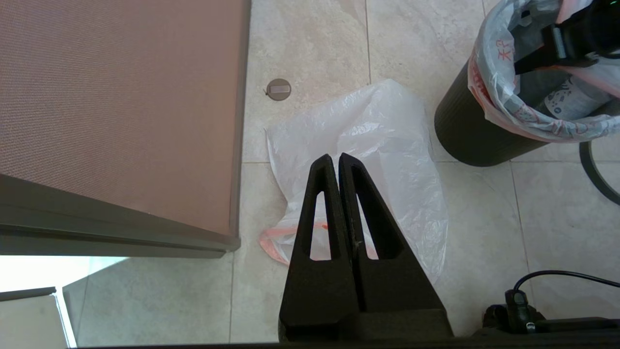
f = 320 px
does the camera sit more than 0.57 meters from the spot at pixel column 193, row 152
No.

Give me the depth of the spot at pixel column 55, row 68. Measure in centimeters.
20.7

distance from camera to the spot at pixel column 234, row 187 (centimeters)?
65.3

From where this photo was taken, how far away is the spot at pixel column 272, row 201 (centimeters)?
69.5

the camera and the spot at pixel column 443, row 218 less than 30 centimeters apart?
No.

